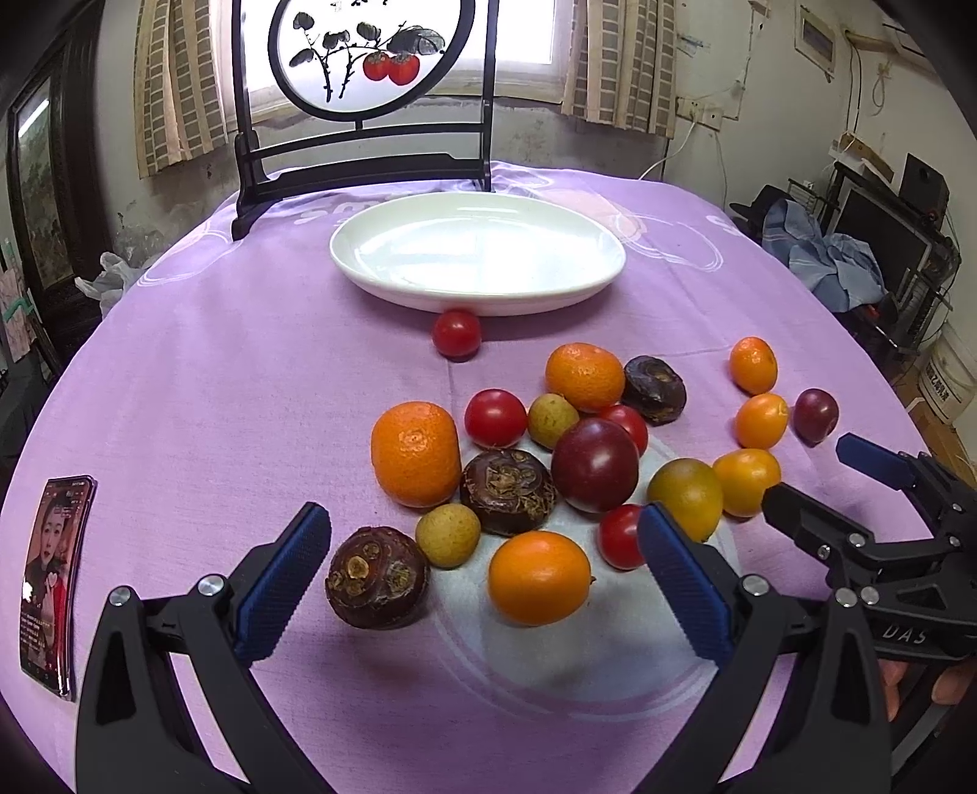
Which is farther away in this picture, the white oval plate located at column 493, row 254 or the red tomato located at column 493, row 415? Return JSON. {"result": "white oval plate"}
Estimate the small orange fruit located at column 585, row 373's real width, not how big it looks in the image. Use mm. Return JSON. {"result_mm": 44}
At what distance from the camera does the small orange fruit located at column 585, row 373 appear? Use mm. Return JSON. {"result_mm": 191}
